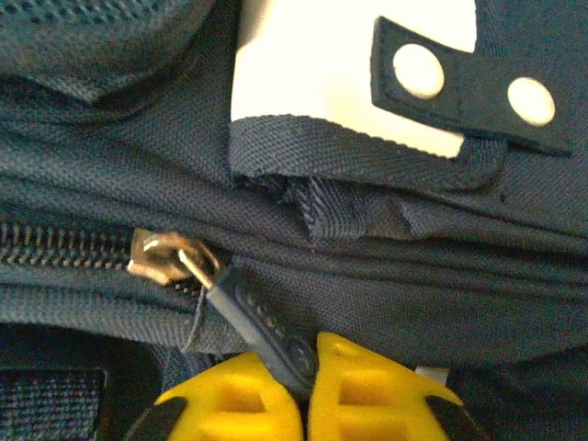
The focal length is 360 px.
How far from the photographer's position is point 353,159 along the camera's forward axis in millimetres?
75

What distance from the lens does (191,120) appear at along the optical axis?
0.077 metres

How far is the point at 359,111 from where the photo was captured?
85 millimetres

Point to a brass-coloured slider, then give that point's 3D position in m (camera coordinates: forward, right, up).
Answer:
[160,257], at (0.069, -0.025, -0.006)

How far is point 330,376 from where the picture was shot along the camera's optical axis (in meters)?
0.069

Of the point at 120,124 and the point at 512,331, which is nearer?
the point at 120,124

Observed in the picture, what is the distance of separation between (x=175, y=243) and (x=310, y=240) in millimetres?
28

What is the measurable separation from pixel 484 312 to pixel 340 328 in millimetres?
40

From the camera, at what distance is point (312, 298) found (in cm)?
8.2

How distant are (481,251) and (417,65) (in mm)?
49

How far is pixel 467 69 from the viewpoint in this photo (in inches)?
3.77

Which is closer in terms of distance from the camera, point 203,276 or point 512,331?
point 203,276

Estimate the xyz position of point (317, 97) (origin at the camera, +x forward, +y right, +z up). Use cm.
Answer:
(8.2, 0.5, 2.9)

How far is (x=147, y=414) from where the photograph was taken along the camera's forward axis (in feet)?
0.192

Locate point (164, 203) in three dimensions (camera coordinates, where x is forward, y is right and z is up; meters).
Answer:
(0.070, -0.025, 0.004)

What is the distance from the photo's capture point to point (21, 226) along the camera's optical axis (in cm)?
6.3

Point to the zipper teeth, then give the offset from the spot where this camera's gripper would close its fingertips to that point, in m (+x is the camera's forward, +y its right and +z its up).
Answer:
(55, 243), offset (-0.029, -0.045, 0.031)

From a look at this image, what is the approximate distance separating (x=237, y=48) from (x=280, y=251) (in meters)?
0.047
